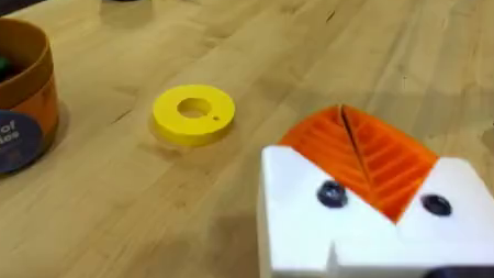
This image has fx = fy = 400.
To fit around the yellow disc at pixel [194, 108], the fingers should spread 8cm.
